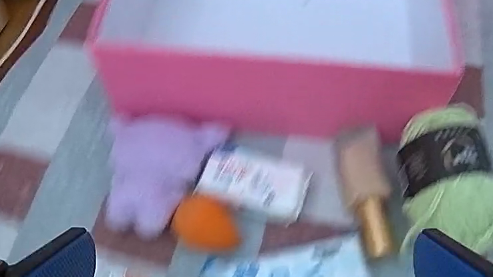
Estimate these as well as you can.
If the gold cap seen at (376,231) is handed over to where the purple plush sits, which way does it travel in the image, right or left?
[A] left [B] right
A
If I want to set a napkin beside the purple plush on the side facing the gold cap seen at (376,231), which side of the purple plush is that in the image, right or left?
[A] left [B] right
B
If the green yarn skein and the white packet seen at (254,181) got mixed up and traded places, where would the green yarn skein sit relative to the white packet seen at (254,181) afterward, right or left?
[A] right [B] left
B
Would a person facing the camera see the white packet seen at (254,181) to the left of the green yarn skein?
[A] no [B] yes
A
